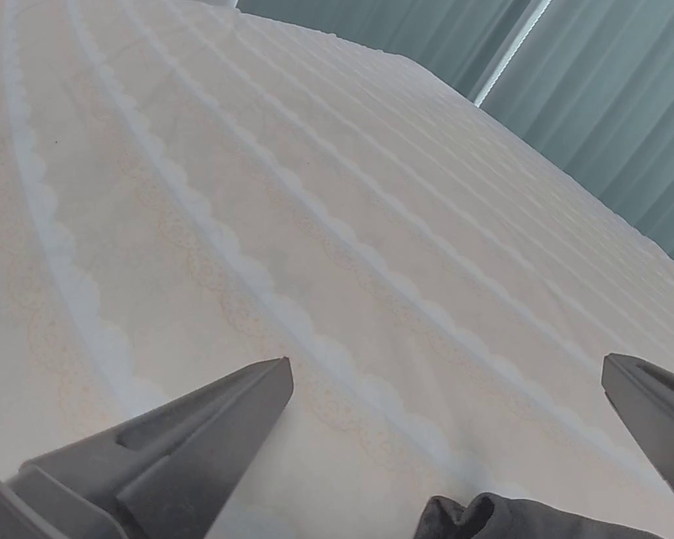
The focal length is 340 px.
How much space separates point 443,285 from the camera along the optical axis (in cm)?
23.9

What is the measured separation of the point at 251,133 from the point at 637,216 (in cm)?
144.5

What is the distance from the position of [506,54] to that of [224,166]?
1.321 metres

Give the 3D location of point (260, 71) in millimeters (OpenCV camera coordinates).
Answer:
(-105, -230, 375)

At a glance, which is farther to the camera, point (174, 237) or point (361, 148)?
point (361, 148)

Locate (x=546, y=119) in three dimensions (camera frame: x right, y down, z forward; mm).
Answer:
(797, -575, 1058)

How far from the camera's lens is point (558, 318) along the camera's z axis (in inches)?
10.34

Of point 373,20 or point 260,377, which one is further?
point 373,20

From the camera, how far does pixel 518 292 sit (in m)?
0.269

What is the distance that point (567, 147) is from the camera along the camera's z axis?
105.5 cm

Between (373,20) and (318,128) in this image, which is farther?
(373,20)

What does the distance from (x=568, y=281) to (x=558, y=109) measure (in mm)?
1100

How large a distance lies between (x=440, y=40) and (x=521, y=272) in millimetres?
1321

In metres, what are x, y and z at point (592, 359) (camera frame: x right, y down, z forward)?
(0.208, 0.088, 0.237)

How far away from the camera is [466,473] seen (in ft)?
0.475

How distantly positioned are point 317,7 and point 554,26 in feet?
3.848

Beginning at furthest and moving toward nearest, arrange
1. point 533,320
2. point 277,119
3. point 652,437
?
point 277,119 → point 533,320 → point 652,437

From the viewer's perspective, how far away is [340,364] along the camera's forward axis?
0.551ft

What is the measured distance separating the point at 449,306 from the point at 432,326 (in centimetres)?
2.7

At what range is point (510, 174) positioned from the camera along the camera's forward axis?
528 millimetres

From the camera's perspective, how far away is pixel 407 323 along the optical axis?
20.1cm

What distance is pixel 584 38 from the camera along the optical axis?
0.833 m

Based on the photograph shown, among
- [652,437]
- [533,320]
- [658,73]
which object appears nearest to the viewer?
[652,437]
